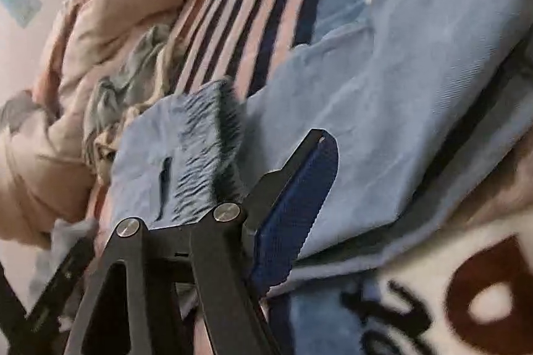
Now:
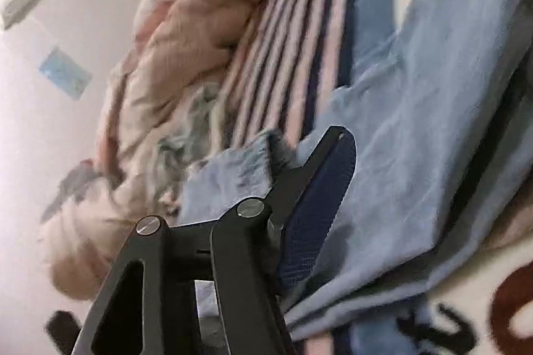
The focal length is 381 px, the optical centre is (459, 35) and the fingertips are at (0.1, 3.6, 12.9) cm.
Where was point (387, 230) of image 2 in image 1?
[344, 198]
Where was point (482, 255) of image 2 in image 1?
[445, 233]
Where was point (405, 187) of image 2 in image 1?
[368, 155]
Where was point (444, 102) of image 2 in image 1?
[421, 70]
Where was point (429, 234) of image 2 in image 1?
[394, 206]
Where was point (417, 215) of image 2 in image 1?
[381, 185]
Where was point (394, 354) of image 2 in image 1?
[336, 330]
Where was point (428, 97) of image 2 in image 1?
[402, 64]
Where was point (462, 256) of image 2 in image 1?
[423, 232]
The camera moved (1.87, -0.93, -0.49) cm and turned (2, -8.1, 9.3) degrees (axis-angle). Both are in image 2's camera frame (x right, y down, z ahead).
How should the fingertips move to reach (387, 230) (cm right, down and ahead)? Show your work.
In image 1: (344, 198)
Lens distortion: large, but it mostly cancels out here
Corrected for the turn = (344, 198) rotated by (-2, 8.1, -9.3) degrees = (427, 221)
Disparity in x = 427 − 387 = 40 px
Pixels from centre = 427 − 459 = -32 px
Depth = (focal length × move right − pixels from centre × move ahead) / disparity = (381 × 1.87 − (-32) × (-0.49)) / 40 = (712.47 − 15.68) / 40 = 696.79 / 40 = 17.4 cm
Right of the camera ≈ -3.7 cm
Down from the camera ≈ 9.9 cm
From the fingertips = (right, down, depth) − fingertips = (-3.7, 9.9, 17.4) − (0.1, 3.6, 12.9) = (-3.8, 6.3, 4.5) cm
Between the fingers? no
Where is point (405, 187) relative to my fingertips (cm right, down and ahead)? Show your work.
In image 1: (368, 155)
Lens distortion: small
Corrected for the turn = (368, 155) rotated by (-2, 8.1, -9.3) degrees = (444, 176)
Disparity in x = 444 − 405 = 39 px
Pixels from centre = 444 − 459 = -15 px
Depth = (focal length × move right − pixels from centre × move ahead) / disparity = (381 × 1.87 − (-15) × (-0.49)) / 39 = (712.47 − 7.35) / 39 = 705.12 / 39 = 18.1 cm
Right of the camera ≈ -2.7 cm
Down from the camera ≈ 7.7 cm
From the fingertips = (right, down, depth) − fingertips = (-2.7, 7.7, 18.1) − (0.1, 3.6, 12.9) = (-2.8, 4.1, 5.2) cm
Between the fingers? no
